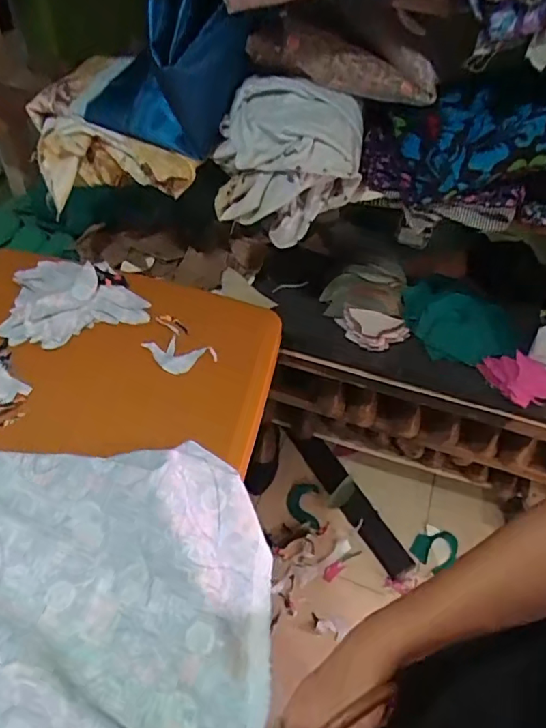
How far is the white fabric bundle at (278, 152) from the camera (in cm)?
74.5
